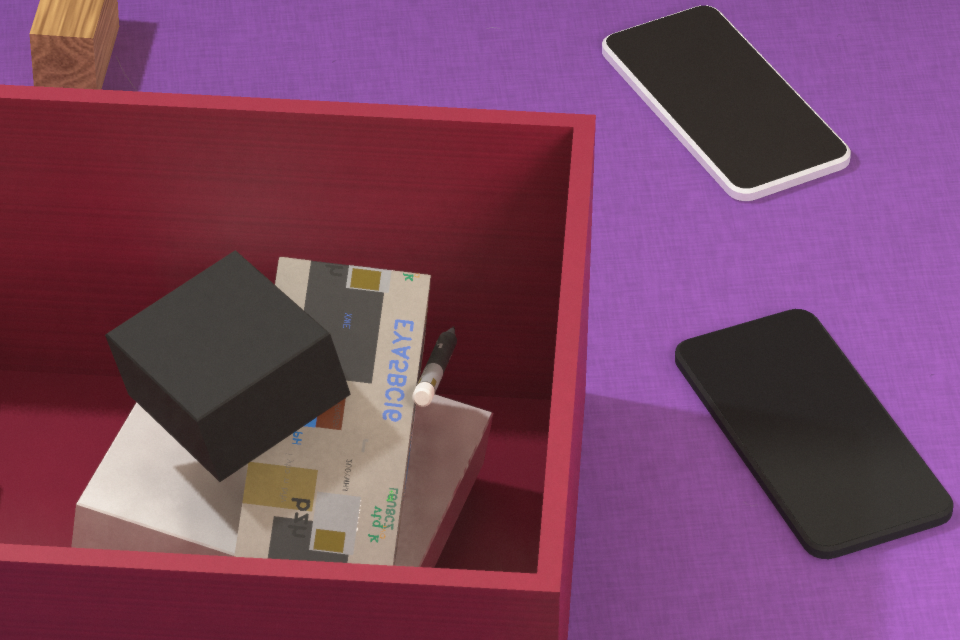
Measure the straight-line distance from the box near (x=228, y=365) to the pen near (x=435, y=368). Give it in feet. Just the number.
0.3
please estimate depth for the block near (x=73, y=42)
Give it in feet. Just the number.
6.6
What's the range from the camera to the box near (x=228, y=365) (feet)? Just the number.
5.5
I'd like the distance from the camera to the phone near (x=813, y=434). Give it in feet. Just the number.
6.1
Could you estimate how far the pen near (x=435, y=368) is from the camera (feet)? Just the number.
5.6
